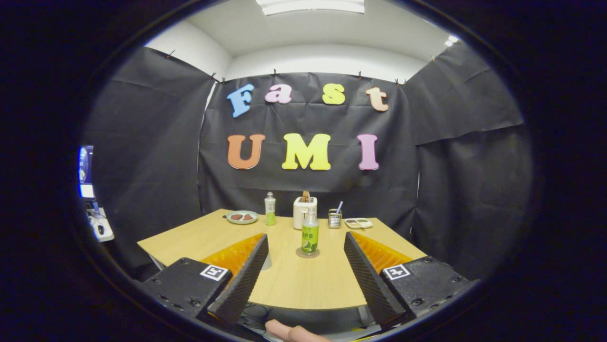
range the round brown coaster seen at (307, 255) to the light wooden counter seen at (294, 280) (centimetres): 16.6
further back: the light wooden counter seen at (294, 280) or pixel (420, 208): pixel (420, 208)
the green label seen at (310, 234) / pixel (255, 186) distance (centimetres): 68.4
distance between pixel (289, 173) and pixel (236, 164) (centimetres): 40.9
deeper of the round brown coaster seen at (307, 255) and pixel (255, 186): pixel (255, 186)
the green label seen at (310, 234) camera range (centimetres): 52.1
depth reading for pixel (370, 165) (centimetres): 105.6
